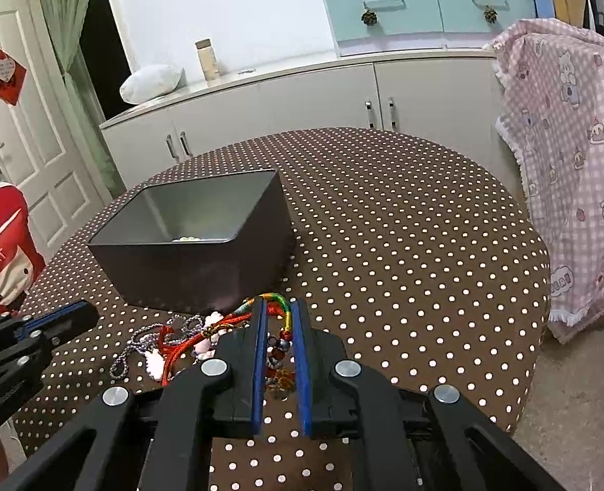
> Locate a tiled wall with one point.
I don't see a tiled wall.
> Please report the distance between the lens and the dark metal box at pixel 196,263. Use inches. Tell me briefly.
7.4 inches from the camera.
